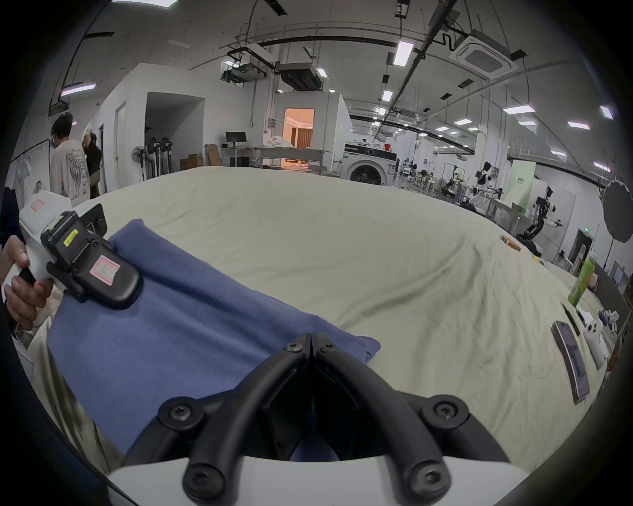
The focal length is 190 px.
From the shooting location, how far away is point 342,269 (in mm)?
226

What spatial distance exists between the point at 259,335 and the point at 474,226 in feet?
2.566

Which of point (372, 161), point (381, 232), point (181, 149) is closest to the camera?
point (381, 232)

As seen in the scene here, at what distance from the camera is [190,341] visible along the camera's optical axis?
157mm

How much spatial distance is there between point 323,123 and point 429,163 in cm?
460.2

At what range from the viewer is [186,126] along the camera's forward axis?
12.557ft

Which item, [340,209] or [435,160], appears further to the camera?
[435,160]

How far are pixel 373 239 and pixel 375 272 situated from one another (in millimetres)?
97

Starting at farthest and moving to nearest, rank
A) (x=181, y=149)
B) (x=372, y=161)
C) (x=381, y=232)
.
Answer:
(x=181, y=149) > (x=372, y=161) > (x=381, y=232)

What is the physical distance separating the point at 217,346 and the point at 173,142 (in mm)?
7013

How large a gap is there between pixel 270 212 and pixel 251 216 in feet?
0.145

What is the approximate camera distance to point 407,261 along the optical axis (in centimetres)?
25.7

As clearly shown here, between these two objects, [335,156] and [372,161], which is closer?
[372,161]

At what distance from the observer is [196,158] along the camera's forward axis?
13.374 ft

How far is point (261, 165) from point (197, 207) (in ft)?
6.951

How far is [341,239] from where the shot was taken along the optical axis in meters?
0.292

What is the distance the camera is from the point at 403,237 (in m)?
0.331

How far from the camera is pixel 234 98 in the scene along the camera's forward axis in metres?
4.365

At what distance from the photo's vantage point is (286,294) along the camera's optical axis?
0.182 meters

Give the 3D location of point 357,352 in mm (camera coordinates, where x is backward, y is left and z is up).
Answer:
(-160, -38, -94)

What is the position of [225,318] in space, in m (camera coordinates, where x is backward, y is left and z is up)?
(-0.183, 0.100, -0.071)

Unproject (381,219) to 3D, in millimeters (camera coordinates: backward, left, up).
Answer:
(-403, -146, 77)

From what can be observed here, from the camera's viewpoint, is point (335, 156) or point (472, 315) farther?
point (335, 156)
